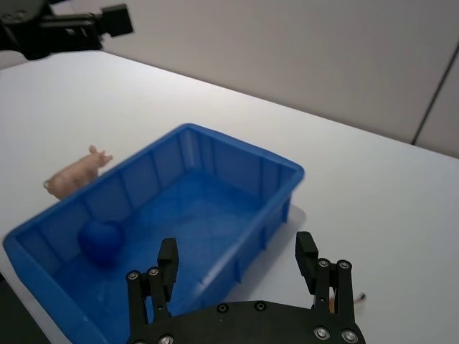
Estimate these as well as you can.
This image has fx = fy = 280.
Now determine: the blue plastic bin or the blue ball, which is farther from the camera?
the blue plastic bin
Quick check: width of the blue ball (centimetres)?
4.4 centimeters
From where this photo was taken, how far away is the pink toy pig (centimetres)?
36.1 centimeters
